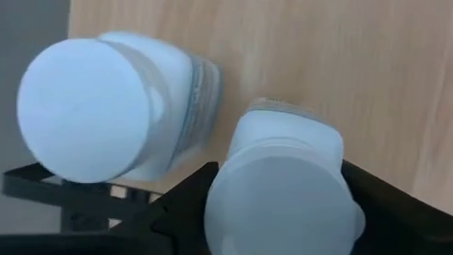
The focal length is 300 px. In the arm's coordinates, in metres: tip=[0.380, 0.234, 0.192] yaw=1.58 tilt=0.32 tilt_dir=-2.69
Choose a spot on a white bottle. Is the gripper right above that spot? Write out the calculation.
White bottle: at (118, 96)
Where the gripper would land: (273, 175)
Offset right in the image ≈ -0.037 m
Offset up in the image ≈ 0.027 m
Image right, in the arm's axes = (cos(yaw), sin(yaw)) = (cos(1.58), sin(1.58)) = (-0.009, 1.000)
Image up, in the arm's axes = (-sin(yaw), cos(yaw)) = (-1.000, -0.009)
Move = offset right · image right + offset up · image up = -0.037 · (-0.009, 1.000) + 0.027 · (-1.000, -0.009) = (-0.027, -0.037) m
Target = tip + move = (0.380, 0.234) + (-0.027, -0.037) = (0.353, 0.197) m
Distance to move = √((-0.027)² + (-0.037)²) = 0.046 m
Lined up (within 0.02 m)? 0.046 ≥ 0.02, so no
